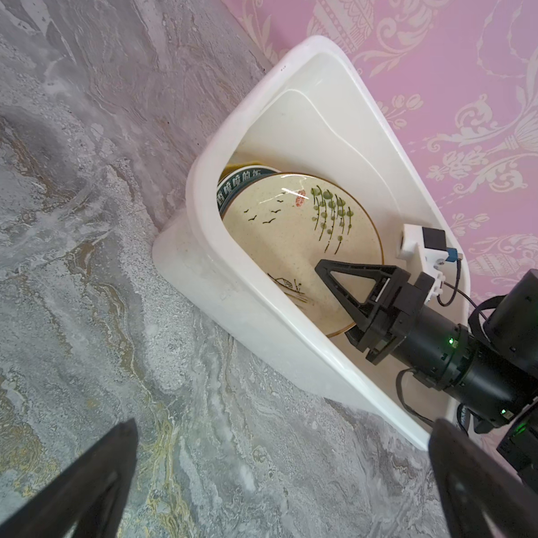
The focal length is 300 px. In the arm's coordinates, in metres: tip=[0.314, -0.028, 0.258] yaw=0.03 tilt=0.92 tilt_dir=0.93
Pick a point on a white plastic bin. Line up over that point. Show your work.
White plastic bin: at (308, 124)
Where the gripper would land: (110, 369)
Offset right in the image ~ 0.148 m
Offset up in the image ~ 0.240 m
Image right, in the arm's axes = (cos(yaw), sin(yaw)) = (cos(0.03), sin(0.03)) = (1.000, 0.030)
Image up, in the arm's axes = (-sin(yaw), cos(yaw)) = (-0.030, 1.000)
Move = offset right * image right + offset up * image up = 0.148 * (1.000, 0.030) + 0.240 * (-0.030, 1.000) = (0.141, 0.244) m
New position = tip + move = (0.314, -0.028) + (0.141, 0.244) = (0.455, 0.216) m
Distance to move = sqrt(0.141**2 + 0.244**2) = 0.282 m
Lined up already (within 0.02 m)? 0.282 >= 0.02, so no
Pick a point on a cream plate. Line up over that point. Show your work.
Cream plate: at (293, 219)
Where the gripper would land: (110, 369)
Offset right in the image ~ 0.170 m
Offset up in the image ~ 0.156 m
Image right, in the arm's axes = (cos(yaw), sin(yaw)) = (cos(0.03), sin(0.03)) = (1.000, 0.030)
Image up, in the arm's axes = (-sin(yaw), cos(yaw)) = (-0.030, 1.000)
Move = offset right * image right + offset up * image up = 0.170 * (1.000, 0.030) + 0.156 * (-0.030, 1.000) = (0.165, 0.161) m
New position = tip + move = (0.314, -0.028) + (0.165, 0.161) = (0.479, 0.133) m
Distance to move = sqrt(0.165**2 + 0.161**2) = 0.231 m
Lined up already (within 0.02 m)? 0.231 >= 0.02, so no
